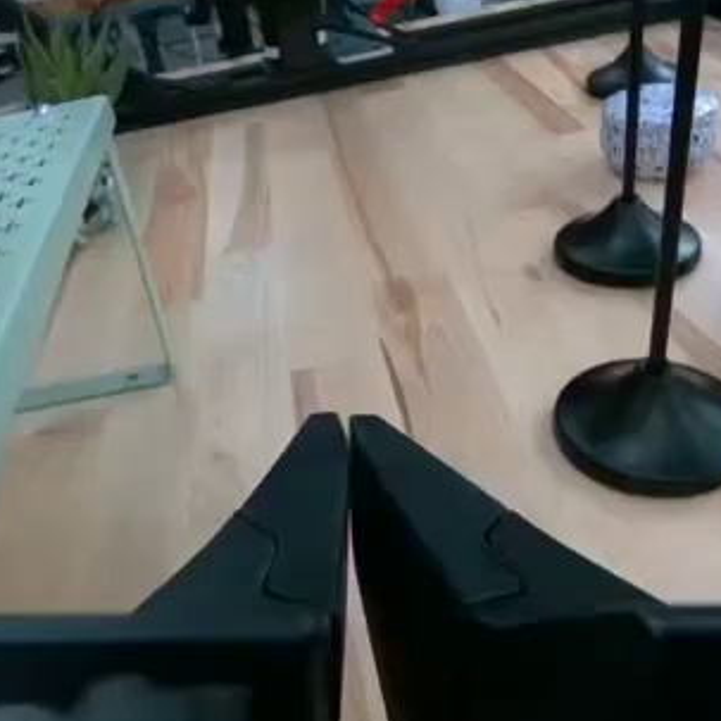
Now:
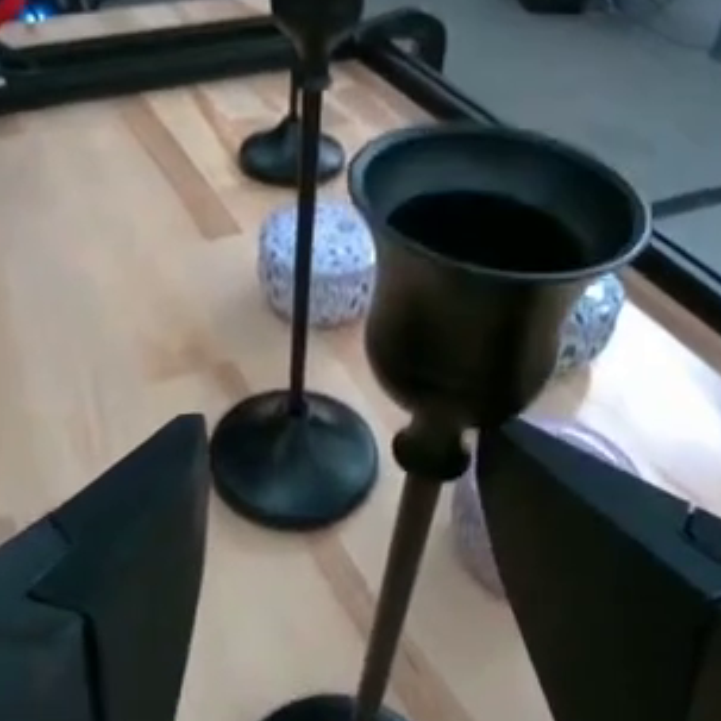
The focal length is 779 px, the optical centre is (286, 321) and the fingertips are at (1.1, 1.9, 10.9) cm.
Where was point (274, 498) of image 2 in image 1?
[608, 252]
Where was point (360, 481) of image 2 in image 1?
[685, 255]
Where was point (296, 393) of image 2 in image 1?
[628, 191]
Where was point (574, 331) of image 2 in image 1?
out of view
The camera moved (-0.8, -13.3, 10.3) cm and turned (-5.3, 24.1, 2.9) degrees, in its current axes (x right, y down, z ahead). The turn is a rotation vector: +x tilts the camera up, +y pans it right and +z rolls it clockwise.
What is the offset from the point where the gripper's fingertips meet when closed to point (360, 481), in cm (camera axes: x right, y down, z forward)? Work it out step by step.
Match in image 1: (685, 255)
Lens distortion: small
Corrected for the turn = (685, 255) rotated by (5.3, -24.1, -2.9) degrees = (324, 182)
Shift in y = 182 − 481 = -299 px
Pixels from centre = 182 − 321 = -139 px
Depth = (focal length × move down − pixels from centre × move ahead) / shift = (779 × (-13.3) − (-139) × 10.3) / (-299) = (-10360.7 − (-1431.7)) / (-299) = -8929 / (-299) = 29.9 cm
Right of the camera = (x − centre x) × depth / focal length = (360 − 286) × 29.9 / 779 = 2.8 cm
Down from the camera = (y − centre y) × depth / focal length = (481 − 321) × 29.9 / 779 = 6.1 cm
From the fingertips = (right, down, depth) − fingertips = (2.8, 6.1, 29.9) − (1.1, 1.9, 10.9) = (1.7, 4.2, 19.0) cm
Between the fingers? no
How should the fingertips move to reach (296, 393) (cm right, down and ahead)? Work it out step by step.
Match in image 1: (628, 191)
Lens distortion: small
Corrected for the turn = (628, 191) rotated by (5.3, -24.1, -2.9) degrees = (275, 121)
Shift in y = 121 − 393 = -272 px
Pixels from centre = 121 − 321 = -200 px
Depth = (focal length × move down − pixels from centre × move ahead) / shift = (779 × (-13.3) − (-200) × 10.3) / (-272) = (-10360.7 − (-2060)) / (-272) = -8300.7 / (-272) = 30.5 cm
Right of the camera = (x − centre x) × depth / focal length = (296 − 286) × 30.5 / 779 = 0.4 cm
Down from the camera = (y − centre y) × depth / focal length = (393 − 321) × 30.5 / 779 = 2.8 cm
From the fingertips = (right, down, depth) − fingertips = (0.4, 2.8, 30.5) − (1.1, 1.9, 10.9) = (-0.7, 0.9, 19.6) cm
Between the fingers? no
